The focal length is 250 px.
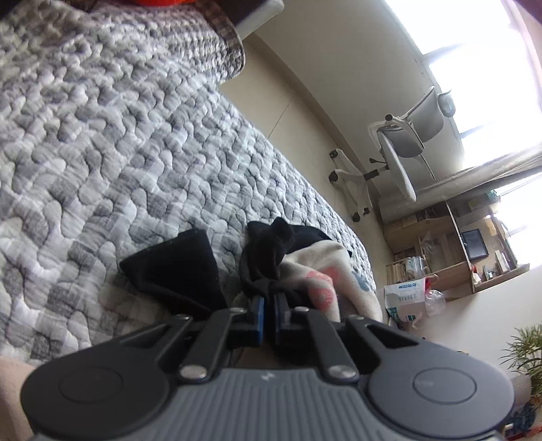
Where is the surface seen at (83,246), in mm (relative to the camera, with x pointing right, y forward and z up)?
(-113, 126, -5)

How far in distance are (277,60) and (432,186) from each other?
5.647 ft

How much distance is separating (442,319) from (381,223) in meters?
1.124

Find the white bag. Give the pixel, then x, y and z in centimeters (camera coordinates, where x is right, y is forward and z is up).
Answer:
(408, 299), at (101.4, 157.9, -42.7)

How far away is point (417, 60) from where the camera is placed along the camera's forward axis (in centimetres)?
135.5

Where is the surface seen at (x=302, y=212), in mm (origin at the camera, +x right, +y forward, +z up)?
(47, 336, 36)

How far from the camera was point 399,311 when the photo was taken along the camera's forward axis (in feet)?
5.344

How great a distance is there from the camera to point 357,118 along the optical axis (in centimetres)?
188.0

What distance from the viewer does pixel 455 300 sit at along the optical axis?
5.160 ft

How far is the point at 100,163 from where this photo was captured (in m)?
0.146

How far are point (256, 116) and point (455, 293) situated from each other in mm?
1947

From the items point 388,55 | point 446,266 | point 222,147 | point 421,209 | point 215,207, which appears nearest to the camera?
point 215,207

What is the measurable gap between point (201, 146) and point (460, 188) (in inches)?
93.84

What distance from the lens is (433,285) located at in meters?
1.675

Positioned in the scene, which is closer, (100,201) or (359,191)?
(100,201)

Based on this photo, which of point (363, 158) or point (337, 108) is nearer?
point (337, 108)

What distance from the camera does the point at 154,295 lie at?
14.9cm

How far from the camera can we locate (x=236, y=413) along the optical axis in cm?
4.7
